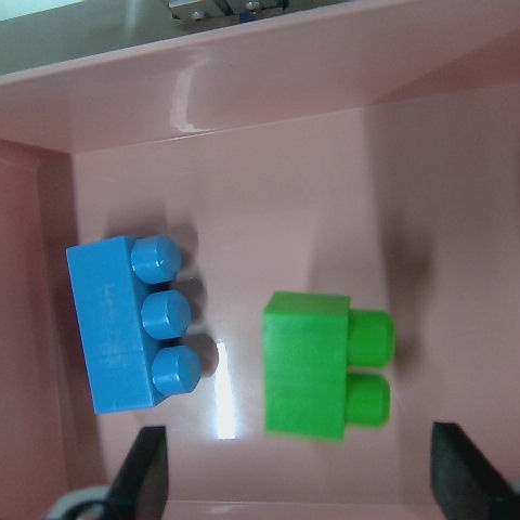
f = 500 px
In the gripper's frame of reference, is the pink box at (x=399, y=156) up or down from the jaws' axis, and how much? Give it in mm. Answer: In the eye-in-hand camera, the up/down gap between the gripper's aim and the pink box is 101 millimetres up.
how far left right up down to get on the blue block
Give it in mm. Answer: The alignment correction needed for the blue block in the gripper's own frame is 86 millimetres left and 15 millimetres up.
For the next grasp on the pink box, shift left or shift right? Answer: In this image, the pink box sits on the gripper's right.
How far must you still advance to be level with the pink box? Give it in mm. Answer: The forward offset of the pink box from the gripper's fingertips along the tool axis is 124 millimetres.
Estimate how far from the lens the blue block is. Give it in mm. Answer: The photo places the blue block at a depth of 276 millimetres.
